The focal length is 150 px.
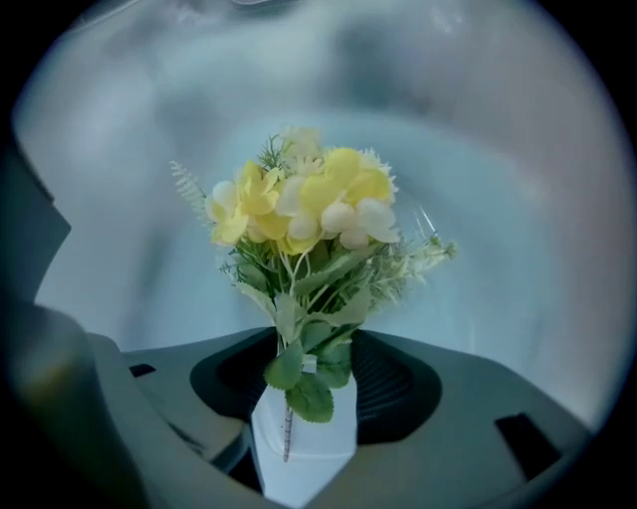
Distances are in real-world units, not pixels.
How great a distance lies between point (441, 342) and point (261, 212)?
0.222m

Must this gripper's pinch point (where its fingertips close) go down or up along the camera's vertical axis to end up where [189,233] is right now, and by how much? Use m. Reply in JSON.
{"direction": "up", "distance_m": 0.082}

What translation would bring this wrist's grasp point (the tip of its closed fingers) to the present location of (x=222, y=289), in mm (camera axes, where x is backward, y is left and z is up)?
(-37, 97, 14)

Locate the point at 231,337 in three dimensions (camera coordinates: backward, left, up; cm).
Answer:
(-6.5, 4.5, -4.3)

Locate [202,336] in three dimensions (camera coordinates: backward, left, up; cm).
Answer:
(-12.6, 12.6, -9.1)

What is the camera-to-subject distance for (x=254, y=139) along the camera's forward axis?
21.4 centimetres

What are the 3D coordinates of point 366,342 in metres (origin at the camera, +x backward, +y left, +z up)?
(-0.072, -0.026, -0.048)

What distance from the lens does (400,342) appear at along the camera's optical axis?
2.44 inches

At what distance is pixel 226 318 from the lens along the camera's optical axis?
135 millimetres

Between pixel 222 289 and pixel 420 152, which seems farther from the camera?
pixel 420 152

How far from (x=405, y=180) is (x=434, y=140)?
177 millimetres

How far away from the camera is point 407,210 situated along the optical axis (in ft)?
0.541

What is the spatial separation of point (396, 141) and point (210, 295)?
35.0cm

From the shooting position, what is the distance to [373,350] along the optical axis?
64 mm

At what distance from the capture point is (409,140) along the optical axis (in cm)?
20.5

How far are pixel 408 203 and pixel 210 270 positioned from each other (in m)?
0.252

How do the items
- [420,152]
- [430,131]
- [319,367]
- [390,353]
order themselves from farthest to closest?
[430,131] > [420,152] > [319,367] > [390,353]

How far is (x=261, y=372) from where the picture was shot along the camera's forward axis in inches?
2.73

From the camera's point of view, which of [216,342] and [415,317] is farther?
[415,317]

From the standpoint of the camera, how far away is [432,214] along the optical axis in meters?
0.162

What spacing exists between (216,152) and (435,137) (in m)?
0.437

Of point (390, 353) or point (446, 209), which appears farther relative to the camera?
point (446, 209)

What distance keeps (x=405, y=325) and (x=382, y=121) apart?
344mm

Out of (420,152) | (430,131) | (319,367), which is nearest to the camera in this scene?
(319,367)

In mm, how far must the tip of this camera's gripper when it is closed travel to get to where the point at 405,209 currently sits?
167

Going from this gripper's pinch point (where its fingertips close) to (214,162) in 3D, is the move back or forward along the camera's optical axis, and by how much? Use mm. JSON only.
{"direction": "forward", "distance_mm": 98}

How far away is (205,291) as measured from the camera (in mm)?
143
